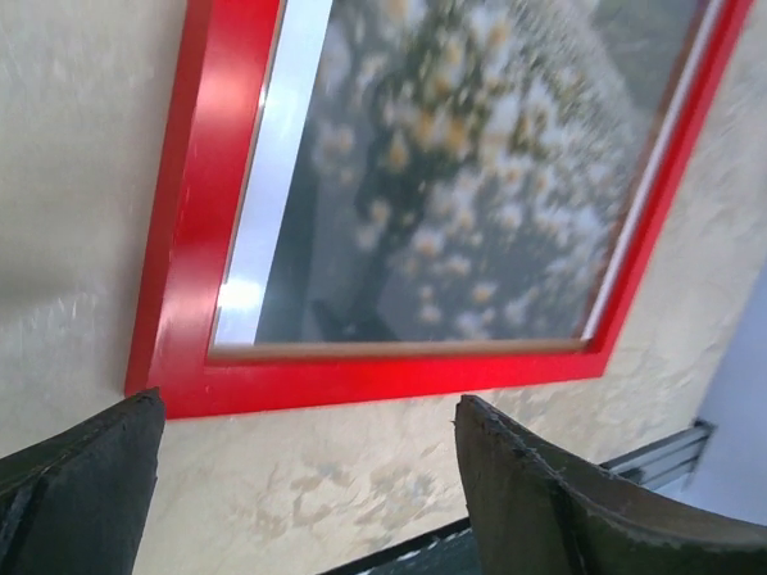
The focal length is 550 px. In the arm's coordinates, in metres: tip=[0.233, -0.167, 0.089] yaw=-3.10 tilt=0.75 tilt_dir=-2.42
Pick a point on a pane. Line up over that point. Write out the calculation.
Pane: at (468, 118)
Spot straight below the gripper: (217, 328)
Error right in the picture ≈ 0.130 m
Error up in the picture ≈ 0.066 m
Picture right, in the arm's axes = (cos(yaw), sin(yaw)) = (cos(-3.10), sin(-3.10)) = (-0.999, -0.042)
Picture up, in the arm's axes = (-sin(yaw), cos(yaw)) = (0.042, -0.999)
Move = error right × picture right + error up × picture up = 0.130 × (-0.999, -0.042) + 0.066 × (0.042, -0.999) = (-0.127, -0.071) m
New position = tip + move = (0.233, -0.167) + (-0.127, -0.071) = (0.106, -0.238) m
Length of the move = √((-0.127)² + (-0.071)²) = 0.145 m
Lined up already (within 0.02 m)? 0.145 ≥ 0.02, so no
